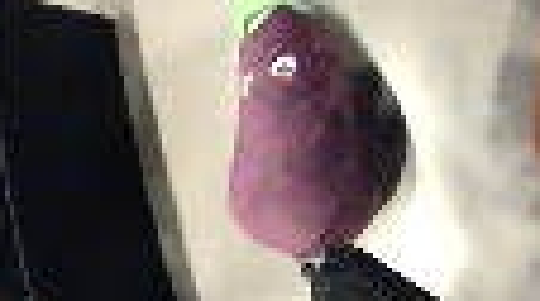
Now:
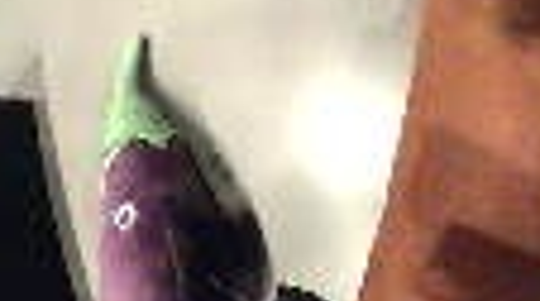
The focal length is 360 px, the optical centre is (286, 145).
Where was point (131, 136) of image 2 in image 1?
[278, 3]
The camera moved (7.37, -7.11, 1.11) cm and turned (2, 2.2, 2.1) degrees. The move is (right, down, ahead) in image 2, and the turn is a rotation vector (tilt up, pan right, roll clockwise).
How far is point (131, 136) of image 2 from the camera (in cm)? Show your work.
Match in image 1: (278, 3)
Lens distortion: too large to triangulate
Depth by eye ≈ 19.8 cm
